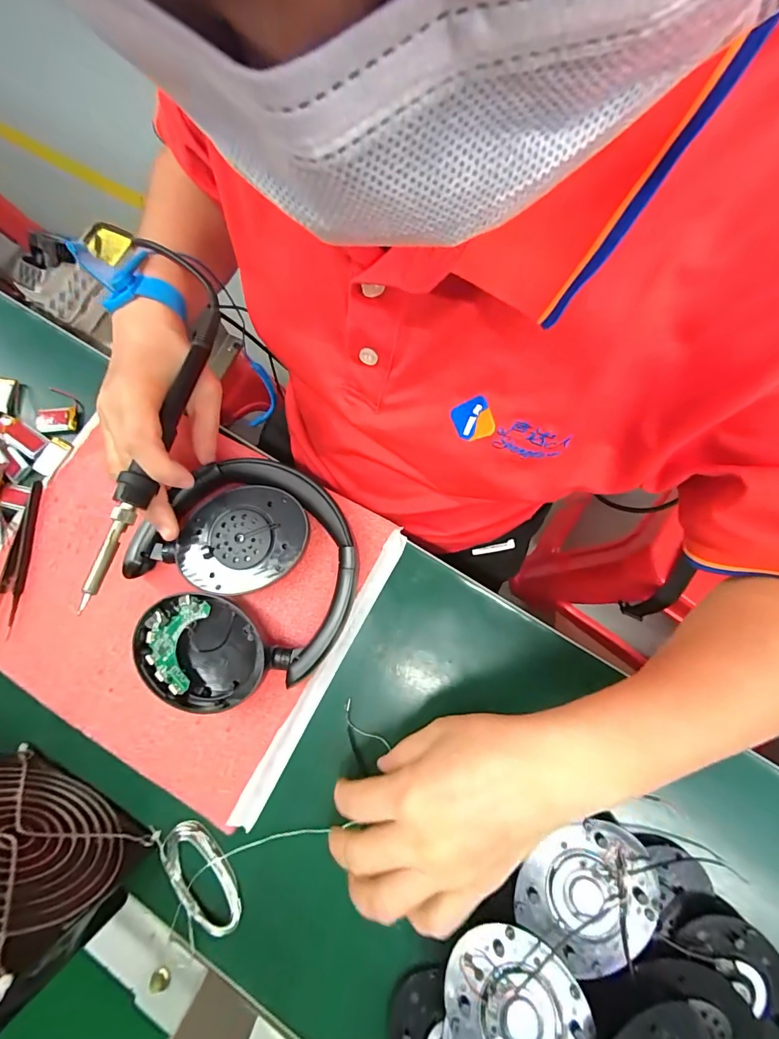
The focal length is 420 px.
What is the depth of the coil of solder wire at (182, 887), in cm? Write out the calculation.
Edge pixels: (176, 824), (231, 934)
True span ≈ 7.9 cm
Apparent span = √((231 - 176)² + (934 - 824)²) = 123 px
Distance = focal length · true span / apparent span = 420 · 7.9 / 123 = 27.0 cm
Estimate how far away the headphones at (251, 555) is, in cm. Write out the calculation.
Edge pixels: (232, 459), (232, 707)
True span ≈ 17.4 cm
Apparent span = 707 - 459 = 248 px
Distance = focal length · true span / apparent span = 420 · 17.4 / 248 = 29.5 cm
